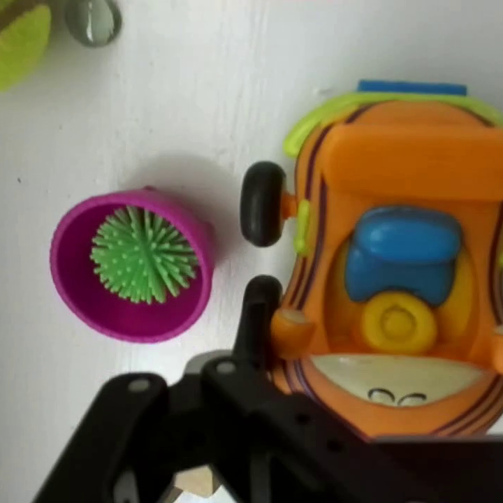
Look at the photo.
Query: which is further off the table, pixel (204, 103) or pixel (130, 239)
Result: Pixel (130, 239).
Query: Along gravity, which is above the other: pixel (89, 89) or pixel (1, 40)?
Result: Pixel (1, 40).
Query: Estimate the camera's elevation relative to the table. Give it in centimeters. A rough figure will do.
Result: 19 centimeters.
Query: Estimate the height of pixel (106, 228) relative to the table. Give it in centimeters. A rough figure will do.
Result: 3 centimeters.
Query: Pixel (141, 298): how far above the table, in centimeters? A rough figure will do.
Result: 3 centimeters.
